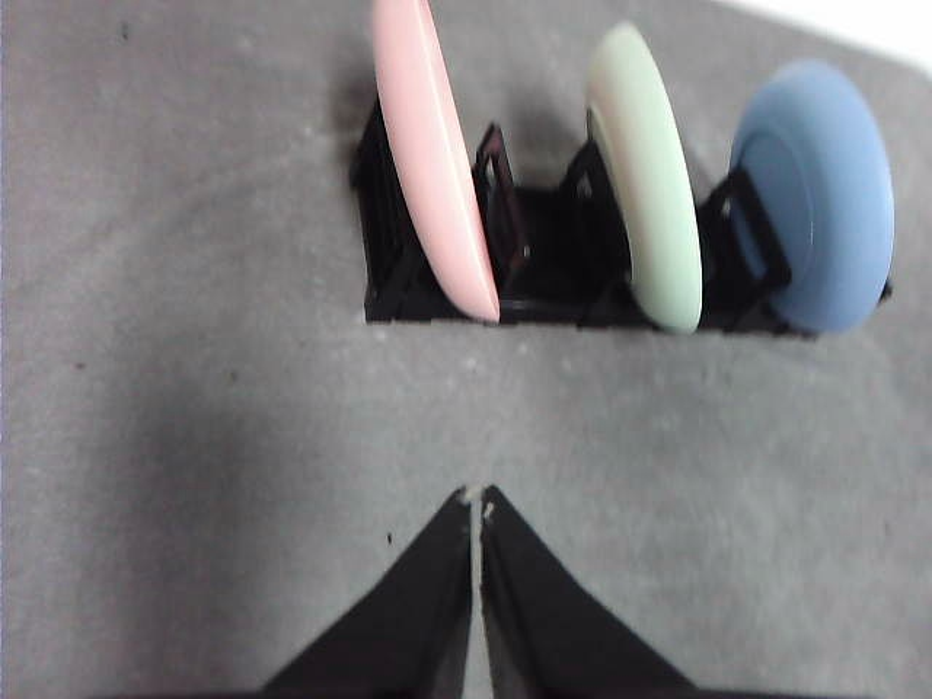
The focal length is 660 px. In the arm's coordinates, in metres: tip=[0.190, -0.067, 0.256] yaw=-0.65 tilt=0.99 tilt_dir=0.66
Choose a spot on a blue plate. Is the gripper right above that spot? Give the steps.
Blue plate: pixel (810, 149)
Where the gripper would land: (295, 679)
Offset right in the picture ~ 0.249 m
Offset up in the picture ~ 0.289 m
Picture right, in the arm's axes = (cos(yaw), sin(yaw)) = (cos(-0.65), sin(-0.65)) = (0.796, -0.605)
Picture up, in the arm's axes = (-sin(yaw), cos(yaw)) = (0.605, 0.796)
Move = offset right * picture right + offset up * picture up = 0.249 * (0.796, -0.605) + 0.289 * (0.605, 0.796) = (0.373, 0.079) m
Target = tip + move = (0.190, -0.067) + (0.373, 0.079) = (0.563, 0.012) m
Distance to move = sqrt(0.373**2 + 0.079**2) = 0.381 m
Lined up (within 0.02 m)? 0.381 >= 0.02, so no
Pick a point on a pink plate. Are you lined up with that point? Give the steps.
Pink plate: pixel (418, 109)
Where the gripper would land: (295, 679)
Offset right in the picture ~ 0.000 m
Offset up in the picture ~ 0.215 m
Picture right, in the arm's axes = (cos(yaw), sin(yaw)) = (cos(-0.65), sin(-0.65)) = (0.796, -0.605)
Picture up, in the arm's axes = (-sin(yaw), cos(yaw)) = (0.605, 0.796)
Move = offset right * picture right + offset up * picture up = 0.000 * (0.796, -0.605) + 0.215 * (0.605, 0.796) = (0.130, 0.171) m
Target = tip + move = (0.190, -0.067) + (0.130, 0.171) = (0.320, 0.104) m
Distance to move = sqrt(0.130**2 + 0.171**2) = 0.215 m
Lined up (within 0.02 m)? 0.215 >= 0.02, so no
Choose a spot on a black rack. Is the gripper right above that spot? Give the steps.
Black rack: pixel (558, 248)
Where the gripper would land: (295, 679)
Offset right in the picture ~ 0.146 m
Offset up in the picture ~ 0.294 m
Picture right, in the arm's axes = (cos(yaw), sin(yaw)) = (cos(-0.65), sin(-0.65)) = (0.796, -0.605)
Picture up, in the arm's axes = (-sin(yaw), cos(yaw)) = (0.605, 0.796)
Move = offset right * picture right + offset up * picture up = 0.146 * (0.796, -0.605) + 0.294 * (0.605, 0.796) = (0.294, 0.146) m
Target = tip + move = (0.190, -0.067) + (0.294, 0.146) = (0.484, 0.079) m
Distance to move = sqrt(0.294**2 + 0.146**2) = 0.328 m
Lined up (within 0.02 m)? 0.328 >= 0.02, so no
